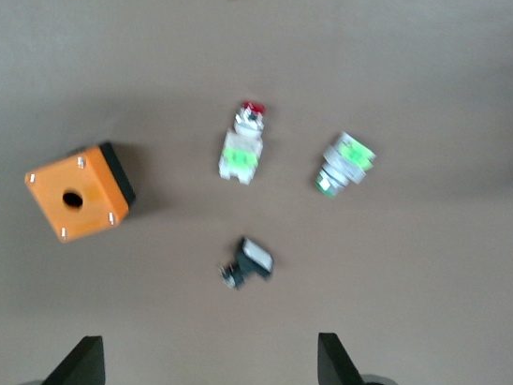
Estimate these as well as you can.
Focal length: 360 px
What forward distance along the gripper's pointing direction separates the fingertips from the red cap? Write numbers in words. twenty-two centimetres
I need to center on the red button. Shift left or right? right
Teleop check — nudging the hand 40 centimetres forward, would it still be short of the red button? no
You're trying to reach the red cap. Move left or right? right
Seen from my wrist camera, is the red button above or below my line, and how far? Write numbers in words. ten centimetres up
